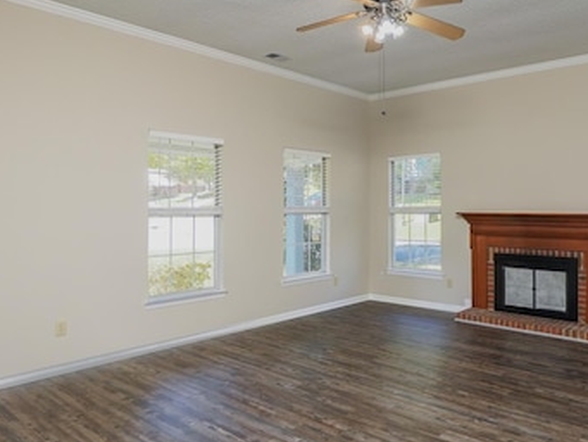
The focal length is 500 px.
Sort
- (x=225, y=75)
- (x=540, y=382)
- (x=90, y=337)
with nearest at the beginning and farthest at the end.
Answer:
(x=540, y=382)
(x=90, y=337)
(x=225, y=75)

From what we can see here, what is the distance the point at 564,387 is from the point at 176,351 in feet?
10.8

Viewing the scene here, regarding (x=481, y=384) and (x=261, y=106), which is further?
(x=261, y=106)

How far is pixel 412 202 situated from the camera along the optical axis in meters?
6.55

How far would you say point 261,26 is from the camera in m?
4.31

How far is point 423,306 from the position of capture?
6.33 m

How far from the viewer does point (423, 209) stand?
6.39 metres

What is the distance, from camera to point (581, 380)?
3.59 metres

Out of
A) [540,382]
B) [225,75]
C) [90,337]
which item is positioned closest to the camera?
[540,382]

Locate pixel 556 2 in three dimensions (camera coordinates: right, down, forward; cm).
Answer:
(200, -167, 353)

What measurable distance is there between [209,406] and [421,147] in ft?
14.0

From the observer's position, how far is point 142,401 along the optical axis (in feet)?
11.7

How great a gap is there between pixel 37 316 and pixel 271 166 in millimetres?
2704

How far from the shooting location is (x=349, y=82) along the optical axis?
619 centimetres

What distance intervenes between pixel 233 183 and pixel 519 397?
3.37m

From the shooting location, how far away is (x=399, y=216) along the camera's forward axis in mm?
6723

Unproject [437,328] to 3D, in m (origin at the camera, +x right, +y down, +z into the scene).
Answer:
(1.56, 1.16, 5.26)

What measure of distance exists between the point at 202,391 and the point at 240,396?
31 centimetres

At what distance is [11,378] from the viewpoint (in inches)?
156

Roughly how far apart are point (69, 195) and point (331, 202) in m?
3.17

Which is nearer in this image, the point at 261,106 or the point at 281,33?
the point at 281,33

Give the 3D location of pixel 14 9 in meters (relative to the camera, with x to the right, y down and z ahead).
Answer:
(-2.04, -1.57, 3.88)

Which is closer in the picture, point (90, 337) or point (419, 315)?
point (90, 337)
